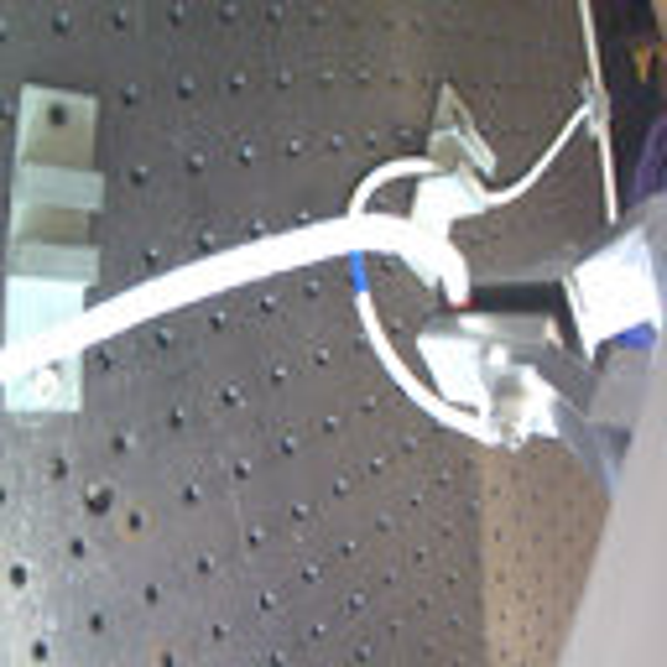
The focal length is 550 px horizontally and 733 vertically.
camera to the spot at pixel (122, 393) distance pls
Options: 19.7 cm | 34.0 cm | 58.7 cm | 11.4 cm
19.7 cm
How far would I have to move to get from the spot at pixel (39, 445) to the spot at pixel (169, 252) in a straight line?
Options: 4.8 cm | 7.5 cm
7.5 cm
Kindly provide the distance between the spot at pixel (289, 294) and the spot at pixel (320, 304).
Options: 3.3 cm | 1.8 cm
1.8 cm
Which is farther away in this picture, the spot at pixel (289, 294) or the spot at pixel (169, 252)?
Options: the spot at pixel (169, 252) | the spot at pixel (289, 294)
the spot at pixel (289, 294)
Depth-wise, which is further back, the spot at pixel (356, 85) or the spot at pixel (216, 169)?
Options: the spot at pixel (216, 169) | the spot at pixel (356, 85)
the spot at pixel (356, 85)
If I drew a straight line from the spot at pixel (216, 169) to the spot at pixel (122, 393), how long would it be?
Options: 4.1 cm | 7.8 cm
7.8 cm
